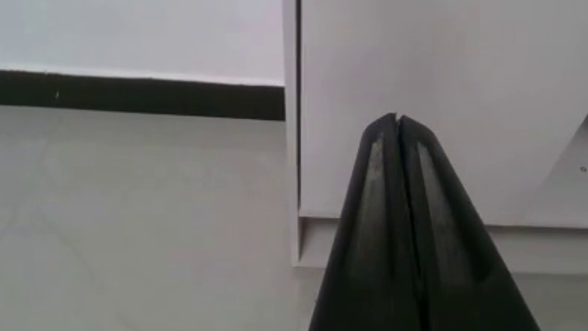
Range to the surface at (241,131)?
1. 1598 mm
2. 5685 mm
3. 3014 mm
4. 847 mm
4.
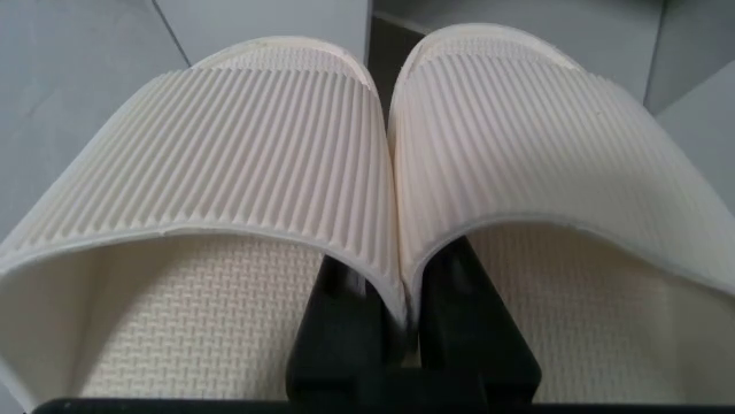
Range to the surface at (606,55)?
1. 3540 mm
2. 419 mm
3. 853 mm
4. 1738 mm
2.
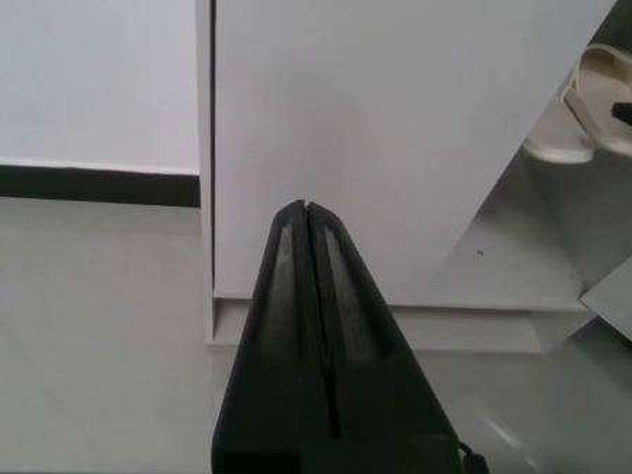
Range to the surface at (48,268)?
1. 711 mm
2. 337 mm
1.
